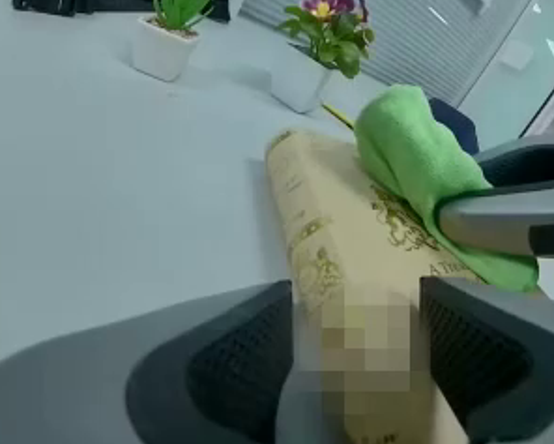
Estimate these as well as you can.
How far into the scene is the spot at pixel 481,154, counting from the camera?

15.4 centimeters.

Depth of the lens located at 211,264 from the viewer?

Lens not visible.

